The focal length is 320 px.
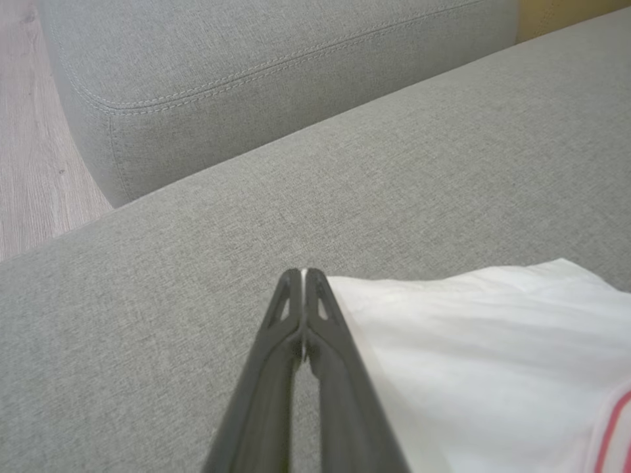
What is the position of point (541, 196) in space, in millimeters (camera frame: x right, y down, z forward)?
(118, -21, 171)

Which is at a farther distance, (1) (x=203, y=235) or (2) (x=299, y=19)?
(2) (x=299, y=19)

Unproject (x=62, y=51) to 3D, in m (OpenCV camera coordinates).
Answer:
(-0.232, -0.171, 0.283)

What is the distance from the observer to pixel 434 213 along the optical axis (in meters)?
0.166

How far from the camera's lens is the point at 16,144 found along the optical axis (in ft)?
2.220

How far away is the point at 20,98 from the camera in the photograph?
29.37 inches

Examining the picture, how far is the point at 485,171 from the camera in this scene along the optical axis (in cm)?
17.9

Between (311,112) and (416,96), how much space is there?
123 millimetres

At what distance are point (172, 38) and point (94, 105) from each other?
0.089 metres

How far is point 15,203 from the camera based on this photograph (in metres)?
0.606

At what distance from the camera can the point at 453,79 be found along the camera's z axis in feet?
0.769

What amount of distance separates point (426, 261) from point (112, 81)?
11.47 inches

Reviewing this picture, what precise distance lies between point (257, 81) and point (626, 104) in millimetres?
276

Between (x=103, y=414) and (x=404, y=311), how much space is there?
12.7 cm

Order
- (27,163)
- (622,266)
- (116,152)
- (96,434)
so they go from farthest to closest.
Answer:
1. (27,163)
2. (116,152)
3. (622,266)
4. (96,434)

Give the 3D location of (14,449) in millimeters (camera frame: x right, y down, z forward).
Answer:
(-119, 84, 112)

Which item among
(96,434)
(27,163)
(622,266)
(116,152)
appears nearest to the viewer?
(96,434)

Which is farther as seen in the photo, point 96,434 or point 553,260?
point 553,260

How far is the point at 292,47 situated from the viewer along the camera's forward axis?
0.992 ft

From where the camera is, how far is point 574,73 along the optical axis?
232mm

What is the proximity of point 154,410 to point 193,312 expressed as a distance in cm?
4.1

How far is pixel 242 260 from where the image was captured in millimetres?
154

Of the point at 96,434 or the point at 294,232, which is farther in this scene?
the point at 294,232
